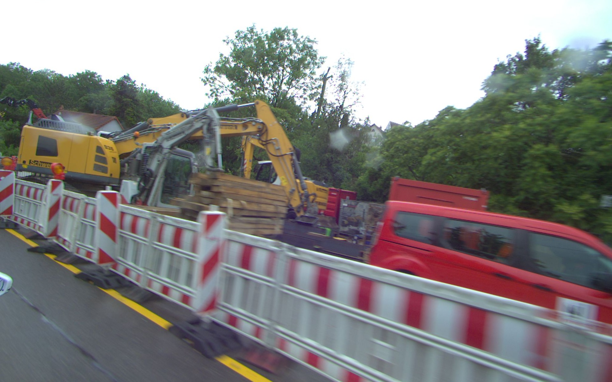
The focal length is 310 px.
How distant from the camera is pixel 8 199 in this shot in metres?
7.38

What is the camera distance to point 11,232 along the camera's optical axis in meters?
7.03

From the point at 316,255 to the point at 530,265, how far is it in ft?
14.3

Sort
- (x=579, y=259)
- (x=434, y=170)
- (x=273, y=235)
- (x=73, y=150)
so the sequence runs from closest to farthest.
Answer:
(x=579, y=259) < (x=273, y=235) < (x=73, y=150) < (x=434, y=170)

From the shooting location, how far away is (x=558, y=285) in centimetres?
392

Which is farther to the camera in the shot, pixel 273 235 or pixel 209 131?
pixel 209 131

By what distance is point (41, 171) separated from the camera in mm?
10427

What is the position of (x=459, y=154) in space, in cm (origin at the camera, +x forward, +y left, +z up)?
(1346, -651, 185)

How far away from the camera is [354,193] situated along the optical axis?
1991 centimetres

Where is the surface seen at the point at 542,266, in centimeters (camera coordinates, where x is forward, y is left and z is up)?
(409, -306, -84)

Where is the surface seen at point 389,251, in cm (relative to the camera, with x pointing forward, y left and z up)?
(520, -137, -82)

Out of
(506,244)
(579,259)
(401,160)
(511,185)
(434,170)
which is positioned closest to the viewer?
(579,259)

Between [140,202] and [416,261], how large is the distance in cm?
643

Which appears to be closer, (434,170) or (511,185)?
(511,185)

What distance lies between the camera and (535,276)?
410 cm

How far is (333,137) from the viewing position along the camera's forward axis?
73.7 ft

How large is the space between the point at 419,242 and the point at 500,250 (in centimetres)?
110

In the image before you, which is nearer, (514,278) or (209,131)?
(514,278)

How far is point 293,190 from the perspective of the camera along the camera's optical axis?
11.6 metres

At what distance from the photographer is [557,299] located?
12.9 feet

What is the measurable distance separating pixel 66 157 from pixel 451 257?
11.9 m

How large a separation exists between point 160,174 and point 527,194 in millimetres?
11787

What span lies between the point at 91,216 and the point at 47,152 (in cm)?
762
